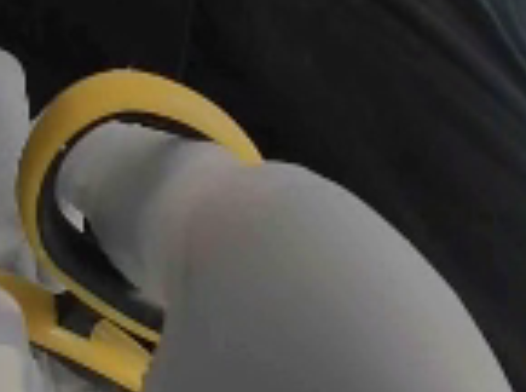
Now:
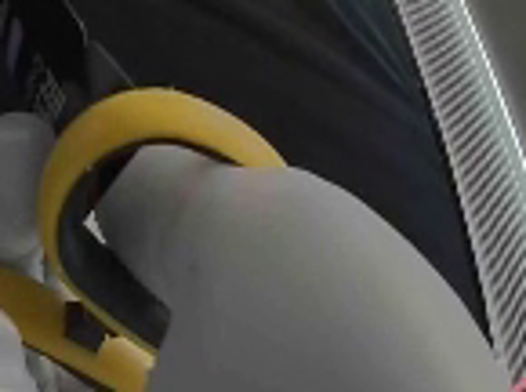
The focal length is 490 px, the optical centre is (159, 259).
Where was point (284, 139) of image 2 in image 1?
[444, 136]
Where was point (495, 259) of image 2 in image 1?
out of view
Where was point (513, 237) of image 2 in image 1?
out of view
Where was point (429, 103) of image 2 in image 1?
out of view
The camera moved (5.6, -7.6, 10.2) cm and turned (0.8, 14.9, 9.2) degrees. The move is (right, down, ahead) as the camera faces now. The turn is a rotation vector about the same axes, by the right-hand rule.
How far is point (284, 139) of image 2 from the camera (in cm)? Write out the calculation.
Match in image 1: (444, 136)
Lens distortion: too large to triangulate
Depth ≈ 93.0 cm
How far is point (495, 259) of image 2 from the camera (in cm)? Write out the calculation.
Match in image 1: out of view, so can't triangulate
Depth ≈ 116.5 cm
